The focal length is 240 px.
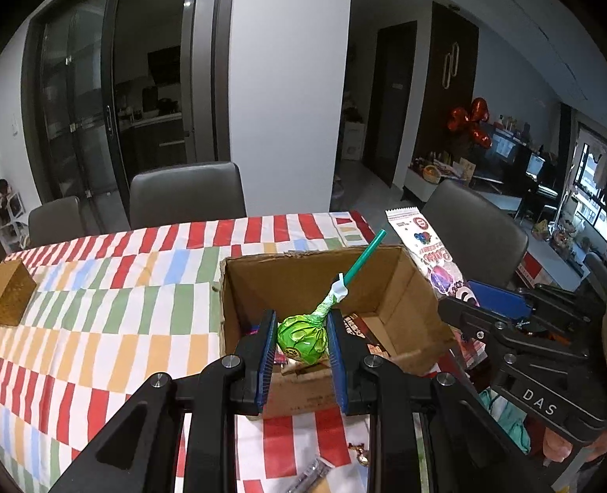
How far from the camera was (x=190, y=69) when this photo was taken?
3.364ft

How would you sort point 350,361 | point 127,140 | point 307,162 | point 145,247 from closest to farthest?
point 350,361, point 145,247, point 307,162, point 127,140

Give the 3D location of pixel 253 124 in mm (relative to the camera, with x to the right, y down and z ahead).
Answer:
(-256, -636, 1123)

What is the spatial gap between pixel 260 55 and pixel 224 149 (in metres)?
0.543

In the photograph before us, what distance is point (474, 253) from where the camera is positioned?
57.8 cm

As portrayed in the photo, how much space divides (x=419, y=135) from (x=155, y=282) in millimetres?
2491

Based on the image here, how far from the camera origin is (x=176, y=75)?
2381mm

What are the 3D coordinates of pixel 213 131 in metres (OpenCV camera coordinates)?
(-0.482, -0.628, 1.143)

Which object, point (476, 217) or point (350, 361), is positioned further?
point (476, 217)

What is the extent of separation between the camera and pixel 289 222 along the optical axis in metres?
0.602

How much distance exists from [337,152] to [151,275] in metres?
3.381

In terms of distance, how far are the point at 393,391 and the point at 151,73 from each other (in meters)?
3.947

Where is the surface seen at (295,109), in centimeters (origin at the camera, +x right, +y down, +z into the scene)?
(-3.9, -71.6, 111.3)

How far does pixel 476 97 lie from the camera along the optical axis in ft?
5.774

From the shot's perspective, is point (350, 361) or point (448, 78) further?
point (448, 78)

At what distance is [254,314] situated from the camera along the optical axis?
0.320 m

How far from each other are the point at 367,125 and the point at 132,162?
336.6 centimetres

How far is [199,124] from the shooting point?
120.7cm

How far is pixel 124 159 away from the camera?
115.0 centimetres

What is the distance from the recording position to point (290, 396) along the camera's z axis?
0.585ft

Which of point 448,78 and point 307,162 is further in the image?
point 448,78

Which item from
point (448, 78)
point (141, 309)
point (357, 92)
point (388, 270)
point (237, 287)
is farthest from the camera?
point (357, 92)

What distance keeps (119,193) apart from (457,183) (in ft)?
5.900
